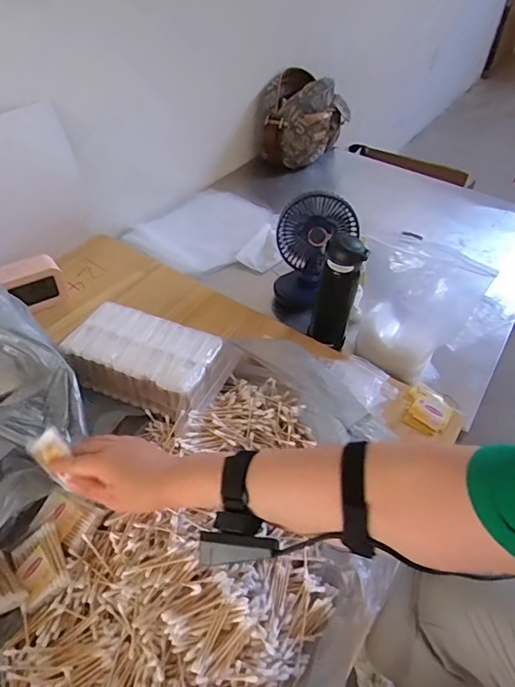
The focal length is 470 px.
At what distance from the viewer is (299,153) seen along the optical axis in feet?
4.52

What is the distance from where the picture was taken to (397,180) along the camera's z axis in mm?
1344

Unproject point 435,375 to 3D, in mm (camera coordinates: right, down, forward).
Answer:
(317, 57, 839)

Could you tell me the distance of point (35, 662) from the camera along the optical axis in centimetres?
45.3

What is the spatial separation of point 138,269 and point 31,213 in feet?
0.92

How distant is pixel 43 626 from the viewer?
1.560ft

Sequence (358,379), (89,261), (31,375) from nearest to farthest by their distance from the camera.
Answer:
(31,375) → (358,379) → (89,261)

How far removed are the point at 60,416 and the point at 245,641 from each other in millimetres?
330

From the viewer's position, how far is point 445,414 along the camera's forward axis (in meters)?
0.70

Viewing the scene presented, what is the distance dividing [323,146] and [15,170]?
0.87 m

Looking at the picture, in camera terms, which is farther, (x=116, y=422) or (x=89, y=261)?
(x=89, y=261)

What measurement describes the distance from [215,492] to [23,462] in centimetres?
26.0

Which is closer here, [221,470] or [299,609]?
[221,470]

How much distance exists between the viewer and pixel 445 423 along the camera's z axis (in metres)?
0.69

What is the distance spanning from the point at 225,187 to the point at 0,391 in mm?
899

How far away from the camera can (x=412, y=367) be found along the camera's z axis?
2.582ft

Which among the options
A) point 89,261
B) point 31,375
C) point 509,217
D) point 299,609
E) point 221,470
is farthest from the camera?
point 509,217

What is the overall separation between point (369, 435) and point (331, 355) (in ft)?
0.66

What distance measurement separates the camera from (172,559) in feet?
1.62

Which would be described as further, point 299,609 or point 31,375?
point 31,375

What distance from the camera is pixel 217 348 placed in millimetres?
676

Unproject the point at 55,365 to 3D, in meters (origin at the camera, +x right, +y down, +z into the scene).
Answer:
(-0.257, 0.028, 0.599)

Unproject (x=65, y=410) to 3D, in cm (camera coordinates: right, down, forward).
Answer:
(-23.7, 8.3, 58.2)
